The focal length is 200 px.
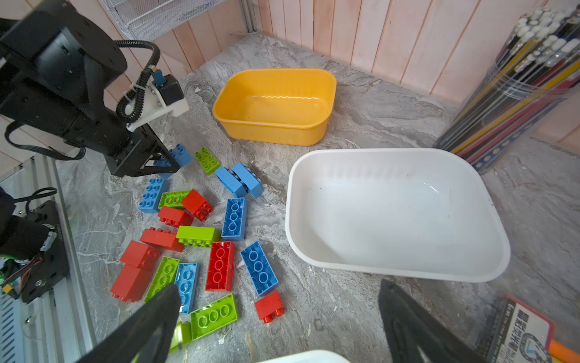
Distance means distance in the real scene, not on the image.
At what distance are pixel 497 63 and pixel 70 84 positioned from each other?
1.517 feet

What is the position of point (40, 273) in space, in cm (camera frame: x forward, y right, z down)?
(35.1, -40.9, 15.7)

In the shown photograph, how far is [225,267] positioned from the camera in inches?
11.82

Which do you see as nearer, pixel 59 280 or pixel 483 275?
pixel 483 275

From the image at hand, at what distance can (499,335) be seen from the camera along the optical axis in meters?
0.218

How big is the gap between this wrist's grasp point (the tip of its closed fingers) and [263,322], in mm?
222

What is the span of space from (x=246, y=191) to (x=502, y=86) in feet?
1.198

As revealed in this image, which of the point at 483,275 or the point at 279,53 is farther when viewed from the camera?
the point at 279,53

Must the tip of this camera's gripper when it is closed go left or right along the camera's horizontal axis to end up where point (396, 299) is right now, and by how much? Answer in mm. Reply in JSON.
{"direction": "right", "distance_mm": 49}

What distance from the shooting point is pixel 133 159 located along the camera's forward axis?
0.929 feet

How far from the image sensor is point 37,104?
0.669 feet

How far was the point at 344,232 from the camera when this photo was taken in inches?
12.20

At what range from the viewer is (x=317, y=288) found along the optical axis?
28.1 centimetres

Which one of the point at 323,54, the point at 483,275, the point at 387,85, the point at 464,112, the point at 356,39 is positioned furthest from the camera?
the point at 323,54

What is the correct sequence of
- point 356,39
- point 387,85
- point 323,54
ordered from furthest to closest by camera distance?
1. point 323,54
2. point 356,39
3. point 387,85

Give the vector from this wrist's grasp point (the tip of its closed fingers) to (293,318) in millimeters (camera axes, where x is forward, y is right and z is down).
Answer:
(174, 24, 125)

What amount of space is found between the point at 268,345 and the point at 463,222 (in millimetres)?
300

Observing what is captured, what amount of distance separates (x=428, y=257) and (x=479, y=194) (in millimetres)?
96

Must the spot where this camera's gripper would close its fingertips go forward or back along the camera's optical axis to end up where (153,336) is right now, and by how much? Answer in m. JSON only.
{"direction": "back", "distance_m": 0.019}

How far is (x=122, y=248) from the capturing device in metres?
0.368

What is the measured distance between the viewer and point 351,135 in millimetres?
408

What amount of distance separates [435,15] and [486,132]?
0.821 feet

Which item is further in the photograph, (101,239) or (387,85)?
(387,85)

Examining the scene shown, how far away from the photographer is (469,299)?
0.249 metres

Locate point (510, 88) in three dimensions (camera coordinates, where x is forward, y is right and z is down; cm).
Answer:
(22.6, 26.2, -9.3)

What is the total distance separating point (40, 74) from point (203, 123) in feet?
1.043

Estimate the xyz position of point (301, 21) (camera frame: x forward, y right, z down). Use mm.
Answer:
(601, 76, -434)
